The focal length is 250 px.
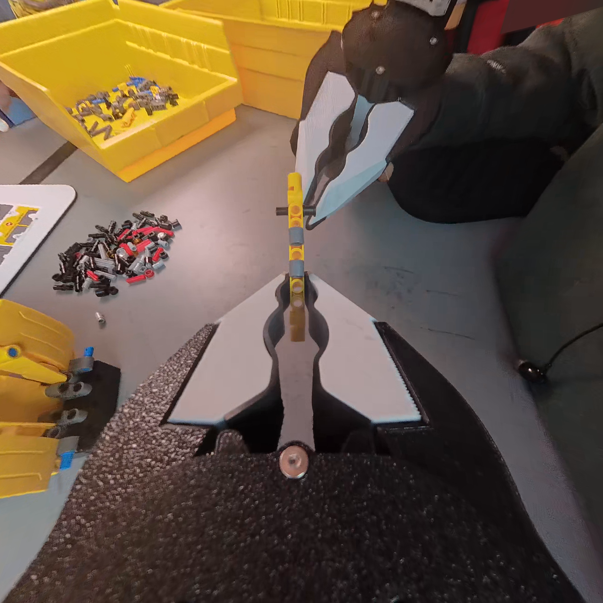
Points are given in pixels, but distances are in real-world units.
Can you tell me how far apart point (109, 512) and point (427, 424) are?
70mm

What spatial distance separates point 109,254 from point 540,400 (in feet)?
1.243

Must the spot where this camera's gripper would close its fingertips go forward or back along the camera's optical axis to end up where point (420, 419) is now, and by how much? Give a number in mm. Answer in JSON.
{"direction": "back", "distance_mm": 88}

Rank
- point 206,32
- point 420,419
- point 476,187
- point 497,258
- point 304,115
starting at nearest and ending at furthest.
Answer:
point 420,419, point 304,115, point 497,258, point 476,187, point 206,32

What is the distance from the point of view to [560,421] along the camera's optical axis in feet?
0.516

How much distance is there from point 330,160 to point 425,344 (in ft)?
0.504

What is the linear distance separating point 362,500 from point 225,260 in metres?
0.234

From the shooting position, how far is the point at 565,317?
16.0 centimetres

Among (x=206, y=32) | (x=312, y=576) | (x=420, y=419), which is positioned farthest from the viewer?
(x=206, y=32)

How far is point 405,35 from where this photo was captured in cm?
16.8

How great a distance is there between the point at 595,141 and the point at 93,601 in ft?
0.971

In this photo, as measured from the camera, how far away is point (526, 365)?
17.1cm

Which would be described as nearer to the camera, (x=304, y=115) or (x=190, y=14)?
(x=304, y=115)

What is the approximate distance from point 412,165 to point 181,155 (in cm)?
29.9

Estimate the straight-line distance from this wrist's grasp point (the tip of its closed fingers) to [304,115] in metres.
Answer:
0.109

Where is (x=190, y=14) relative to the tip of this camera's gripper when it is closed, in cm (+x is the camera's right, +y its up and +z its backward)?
(-14.2, 35.1, -16.9)

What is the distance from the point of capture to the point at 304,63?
0.306 m

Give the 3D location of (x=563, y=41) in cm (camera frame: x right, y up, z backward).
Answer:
(24.6, 24.5, -23.8)

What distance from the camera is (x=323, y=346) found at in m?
0.101

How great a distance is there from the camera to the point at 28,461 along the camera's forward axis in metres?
0.122

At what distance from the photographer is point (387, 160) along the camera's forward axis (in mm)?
163

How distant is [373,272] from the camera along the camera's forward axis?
0.232 metres

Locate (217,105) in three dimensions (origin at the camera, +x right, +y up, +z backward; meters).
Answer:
(-0.111, 0.257, -0.333)

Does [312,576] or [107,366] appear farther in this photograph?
[107,366]

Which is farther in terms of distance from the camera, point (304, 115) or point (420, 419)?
point (304, 115)

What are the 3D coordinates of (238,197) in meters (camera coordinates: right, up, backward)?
(-0.074, 0.122, -0.296)

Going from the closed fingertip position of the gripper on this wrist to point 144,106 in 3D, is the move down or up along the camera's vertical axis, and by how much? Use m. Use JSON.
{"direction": "up", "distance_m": 0.289}
